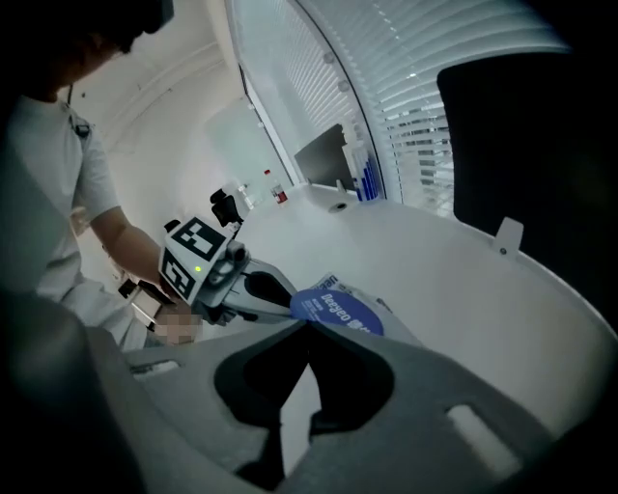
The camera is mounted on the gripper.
> Estimate depth: the point at (251, 148). No need to be exact.
182 cm
> Please tell me the depth of the point at (311, 254) as seen from the camera. No need to be exact.
33 cm
> How far apart are the point at (278, 203) and the point at (311, 254) in real space, point to point? No need to be exact.
49 cm
> Judging by depth only, is the point at (350, 267) nearer to the viewer than the point at (268, 132)?
yep
